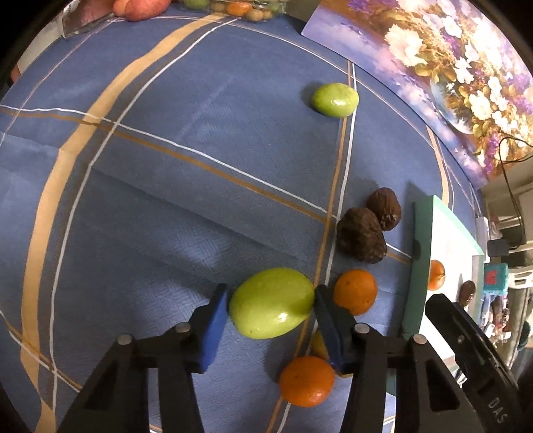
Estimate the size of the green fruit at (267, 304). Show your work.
Physical size ≈ 4.8 cm
Endpoints: (234, 324), (310, 281)
Size in pixels = √((310 - 234)² + (324 - 281)²) = 87 px
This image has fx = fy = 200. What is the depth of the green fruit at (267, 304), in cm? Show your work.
Depth = focal length · physical size / size in pixels = 200 · 4.8 / 87 = 11.0 cm
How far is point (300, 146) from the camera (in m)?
0.159
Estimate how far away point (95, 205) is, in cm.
10.2
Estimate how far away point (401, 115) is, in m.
0.233
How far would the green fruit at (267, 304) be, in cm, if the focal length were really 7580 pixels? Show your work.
Depth = focal length · physical size / size in pixels = 7580 · 4.8 / 87 = 418.2 cm
